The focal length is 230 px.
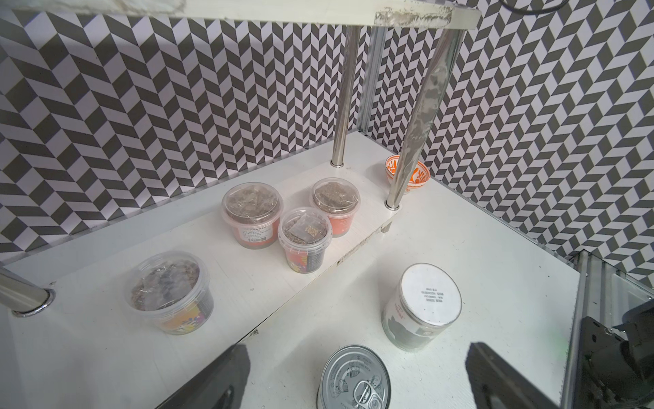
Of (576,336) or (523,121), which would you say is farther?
(523,121)

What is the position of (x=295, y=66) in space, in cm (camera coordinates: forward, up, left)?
(51.8, 31.9, 11.2)

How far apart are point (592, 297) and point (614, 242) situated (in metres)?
0.149

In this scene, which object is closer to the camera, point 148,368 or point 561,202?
point 148,368

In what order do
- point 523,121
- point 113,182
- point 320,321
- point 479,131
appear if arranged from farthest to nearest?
1. point 479,131
2. point 523,121
3. point 113,182
4. point 320,321

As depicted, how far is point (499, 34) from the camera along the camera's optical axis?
19.35 inches

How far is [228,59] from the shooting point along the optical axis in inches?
16.43

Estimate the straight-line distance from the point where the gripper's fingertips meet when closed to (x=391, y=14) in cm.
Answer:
20.7

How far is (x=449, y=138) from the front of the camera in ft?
2.120

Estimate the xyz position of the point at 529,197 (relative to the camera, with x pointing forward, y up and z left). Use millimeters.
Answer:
(582, 49, -468)

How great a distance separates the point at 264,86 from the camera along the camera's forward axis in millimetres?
490

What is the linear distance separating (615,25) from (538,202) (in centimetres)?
33.0

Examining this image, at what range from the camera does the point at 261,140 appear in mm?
550

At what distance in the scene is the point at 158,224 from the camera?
1.355 feet

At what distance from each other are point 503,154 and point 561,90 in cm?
15.2

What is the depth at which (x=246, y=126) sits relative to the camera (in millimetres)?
505

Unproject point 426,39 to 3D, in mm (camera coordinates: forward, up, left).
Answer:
(581, 423, -207)

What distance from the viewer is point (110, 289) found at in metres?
0.270

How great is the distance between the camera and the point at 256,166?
1.890 ft

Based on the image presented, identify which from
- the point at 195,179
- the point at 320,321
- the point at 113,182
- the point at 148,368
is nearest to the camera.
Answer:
the point at 148,368

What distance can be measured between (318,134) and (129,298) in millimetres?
568

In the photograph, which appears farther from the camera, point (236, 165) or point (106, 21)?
point (236, 165)

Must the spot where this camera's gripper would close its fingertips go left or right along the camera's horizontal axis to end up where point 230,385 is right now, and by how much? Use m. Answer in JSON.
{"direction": "left", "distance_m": 0.041}

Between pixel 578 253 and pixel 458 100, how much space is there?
462 mm

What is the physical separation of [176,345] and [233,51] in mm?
449

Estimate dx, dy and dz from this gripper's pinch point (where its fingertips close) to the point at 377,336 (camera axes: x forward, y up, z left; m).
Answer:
(0.254, -0.119, -0.049)

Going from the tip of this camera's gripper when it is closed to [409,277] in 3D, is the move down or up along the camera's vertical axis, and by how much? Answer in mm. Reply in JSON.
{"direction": "down", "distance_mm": 26}
